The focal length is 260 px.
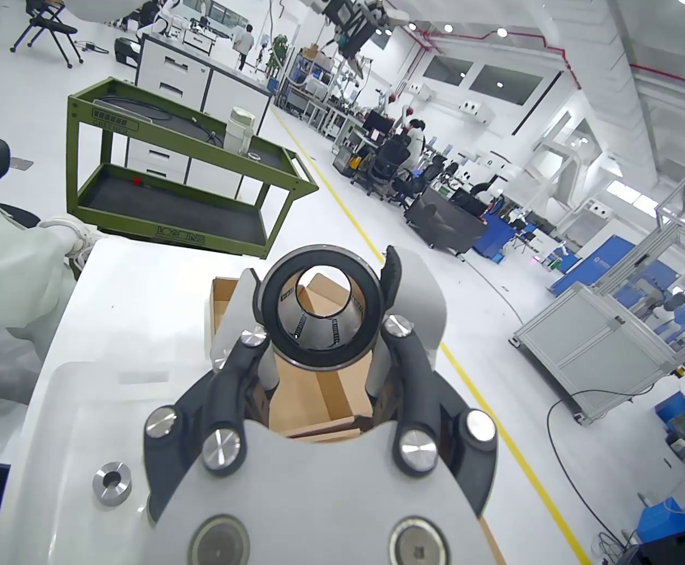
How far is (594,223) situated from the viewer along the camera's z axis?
694.1 centimetres

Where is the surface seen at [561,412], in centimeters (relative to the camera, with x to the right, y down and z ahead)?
(185.8, 111.0, 222.6)

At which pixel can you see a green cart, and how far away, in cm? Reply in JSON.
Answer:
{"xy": [182, 172], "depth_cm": 168.3}

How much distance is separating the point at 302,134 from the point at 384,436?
595.3 cm

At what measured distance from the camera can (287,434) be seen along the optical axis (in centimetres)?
39.1

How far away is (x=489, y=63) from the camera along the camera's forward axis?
21.641 feet

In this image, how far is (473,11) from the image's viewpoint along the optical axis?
5.024 metres

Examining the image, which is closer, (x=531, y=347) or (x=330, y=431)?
(x=330, y=431)

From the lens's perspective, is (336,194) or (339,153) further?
(339,153)

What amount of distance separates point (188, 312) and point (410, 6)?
9.028 m

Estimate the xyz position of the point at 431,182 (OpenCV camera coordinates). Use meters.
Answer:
(1.547, -1.760, 4.593)

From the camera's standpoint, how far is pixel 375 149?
4252 mm

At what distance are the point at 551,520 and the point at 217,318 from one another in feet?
6.531

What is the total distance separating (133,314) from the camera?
46.8 centimetres

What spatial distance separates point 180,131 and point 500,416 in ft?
7.637

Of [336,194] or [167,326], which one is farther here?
[336,194]

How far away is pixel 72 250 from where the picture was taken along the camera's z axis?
55.5 cm

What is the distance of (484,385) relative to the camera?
193.9 centimetres
